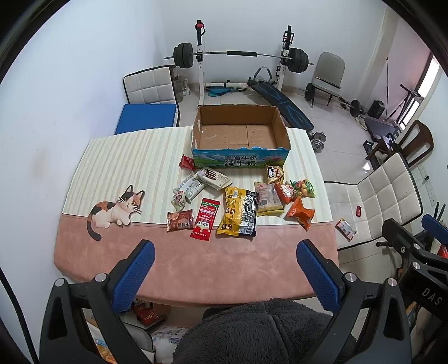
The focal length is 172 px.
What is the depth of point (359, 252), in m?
0.99
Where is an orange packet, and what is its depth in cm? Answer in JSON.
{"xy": [301, 214], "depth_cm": 45.9}
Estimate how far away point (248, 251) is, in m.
0.43
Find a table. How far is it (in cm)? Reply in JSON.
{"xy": [196, 269], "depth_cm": 40.7}
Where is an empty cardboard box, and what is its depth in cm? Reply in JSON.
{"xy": [241, 140], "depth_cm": 59.5}
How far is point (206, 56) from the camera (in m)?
1.54
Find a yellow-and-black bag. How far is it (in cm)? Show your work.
Pixel: (238, 214)
Edges: (235, 237), (242, 189)
Apparent size = sqrt((242 - 235)^2 + (237 - 189)^2) = 49 px
Physical size: about 13.6 cm
Depth = focal length * physical size / apparent size = 172 * 13.6 / 49 = 47.7 cm
